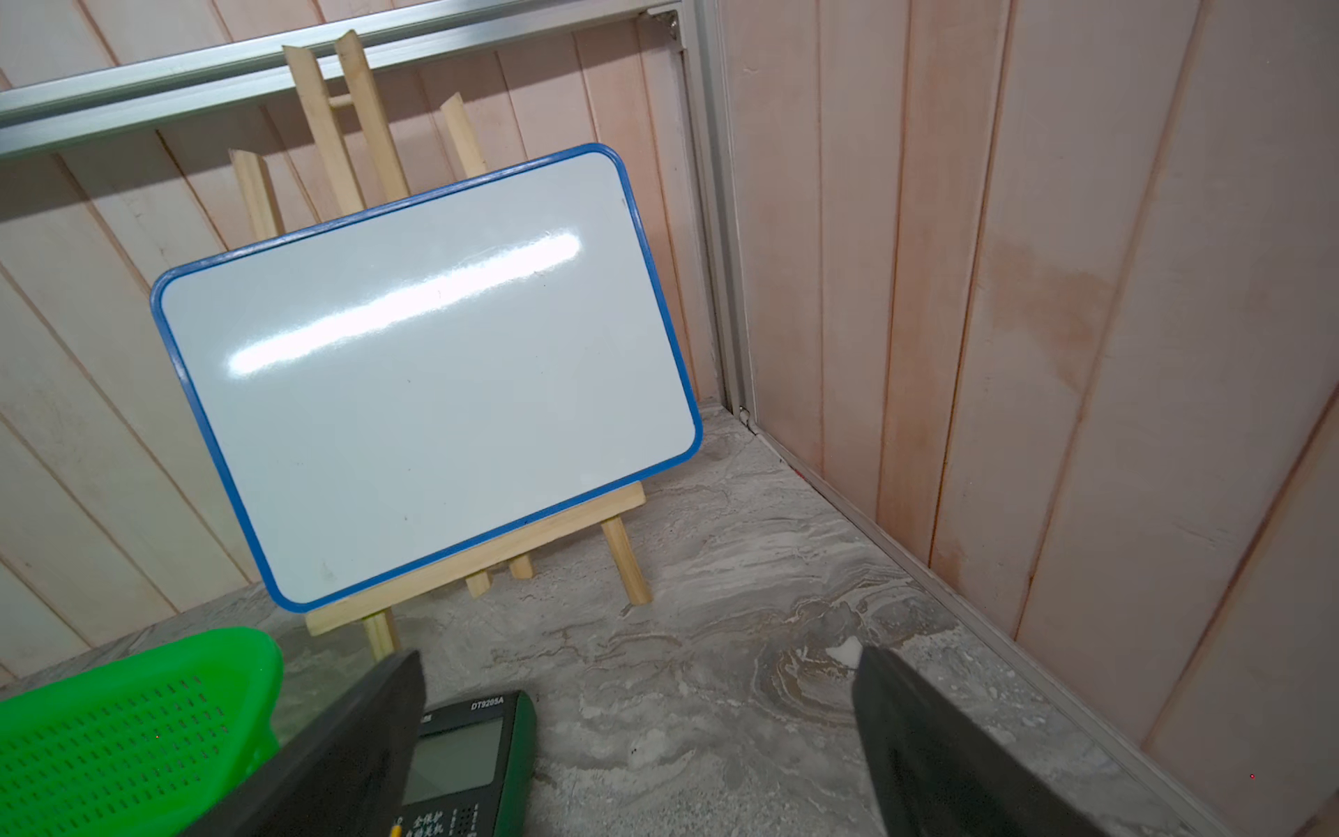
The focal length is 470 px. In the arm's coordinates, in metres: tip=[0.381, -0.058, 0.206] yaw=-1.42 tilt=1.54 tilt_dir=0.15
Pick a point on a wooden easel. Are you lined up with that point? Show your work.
Wooden easel: pixel (485, 556)
Going straight down, the gripper lands: below the image
Error right in the image: about -0.135 m
Error up in the image: about 0.171 m
Image right, in the arm's axes = (cos(yaw), sin(yaw)) = (cos(-1.42), sin(-1.42)) = (0.150, -0.989)
Image up, in the arm's axes = (-sin(yaw), cos(yaw)) = (0.989, 0.150)
Move = error right * image right + error up * image up = -0.135 * (0.150, -0.989) + 0.171 * (0.989, 0.150) = (0.149, 0.159) m
Target = tip + move = (0.381, -0.058) + (0.149, 0.159) = (0.530, 0.101) m
Distance to move = sqrt(0.149^2 + 0.159^2) = 0.218 m
Lined up (within 0.02 m)? 0.218 >= 0.02, so no
